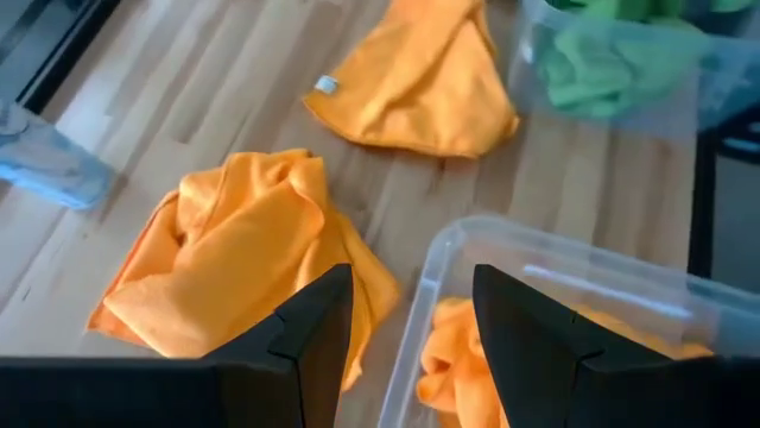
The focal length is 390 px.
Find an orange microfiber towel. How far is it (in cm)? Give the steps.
Position in the image: (412, 95)
Edges: (321, 79), (499, 79)
Span in pixels = 499 − 321 = 178 px
Physical span ≈ 20.1 cm
Depth = focal length × physical span ÷ span in pixels = 390 × 20.1 ÷ 178 = 44.0 cm
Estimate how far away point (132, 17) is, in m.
0.487
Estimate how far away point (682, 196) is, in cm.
40.5
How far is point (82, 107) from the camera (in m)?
0.444
